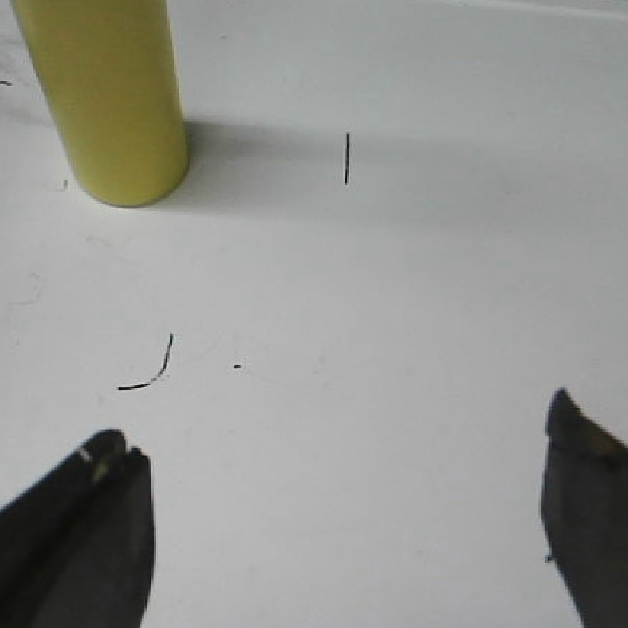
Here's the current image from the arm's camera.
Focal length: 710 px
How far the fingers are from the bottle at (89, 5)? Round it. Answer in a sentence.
Distance from the claw tips to the bottle at (89, 5) is estimated at 0.23 metres.
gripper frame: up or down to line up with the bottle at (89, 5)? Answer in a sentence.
In the gripper's own frame, pointing straight at the bottle at (89, 5) requires the gripper to move up.
